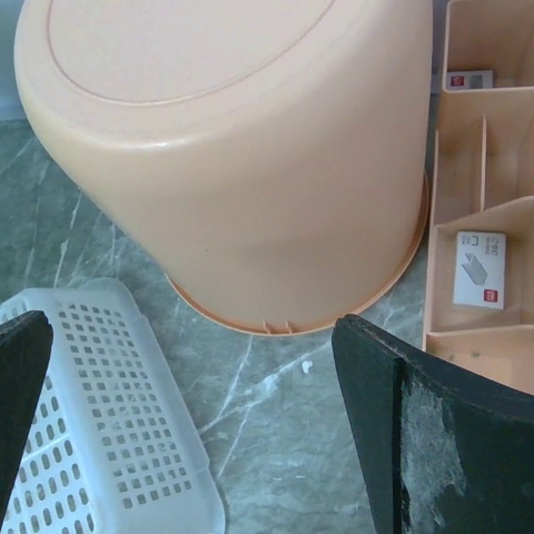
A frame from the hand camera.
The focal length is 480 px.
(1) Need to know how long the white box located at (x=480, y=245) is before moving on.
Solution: 5.2 cm
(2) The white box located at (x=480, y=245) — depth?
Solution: 33.1 cm
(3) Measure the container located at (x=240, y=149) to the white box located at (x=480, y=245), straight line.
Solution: 22.8 cm
